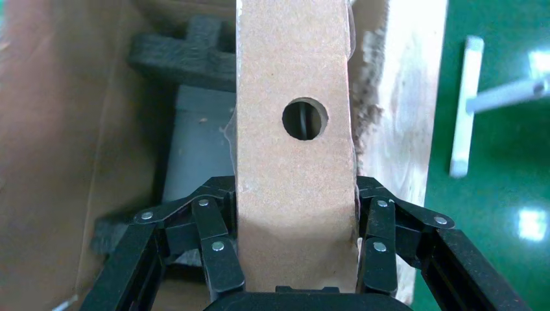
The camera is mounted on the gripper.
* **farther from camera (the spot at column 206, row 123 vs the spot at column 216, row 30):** the spot at column 206, row 123
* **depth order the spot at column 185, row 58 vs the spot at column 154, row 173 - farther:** the spot at column 154, row 173
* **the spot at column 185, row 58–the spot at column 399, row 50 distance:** 0.329 m
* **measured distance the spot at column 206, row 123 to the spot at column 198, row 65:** 0.131 m
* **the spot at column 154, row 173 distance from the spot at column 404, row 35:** 0.450 m
